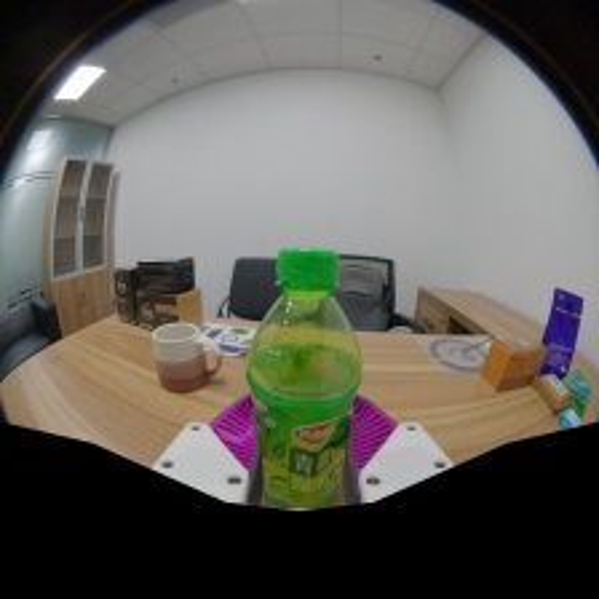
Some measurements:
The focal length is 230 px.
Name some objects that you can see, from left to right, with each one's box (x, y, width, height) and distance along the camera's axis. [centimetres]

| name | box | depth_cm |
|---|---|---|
| black and brown box | [115, 267, 24, 57] | 46.4 |
| black and brown box | [136, 289, 67, 40] | 45.6 |
| black and brown box | [136, 257, 59, 37] | 43.7 |
| white and brown mug | [152, 324, 70, 69] | 27.2 |
| black office chair | [217, 257, 64, 64] | 143.9 |
| black armchair | [217, 254, 208, 80] | 112.7 |
| black office chair | [334, 254, 91, 80] | 112.7 |
| wooden desk | [414, 289, 185, 134] | 88.3 |
| wooden cabinet | [414, 289, 73, 45] | 94.6 |

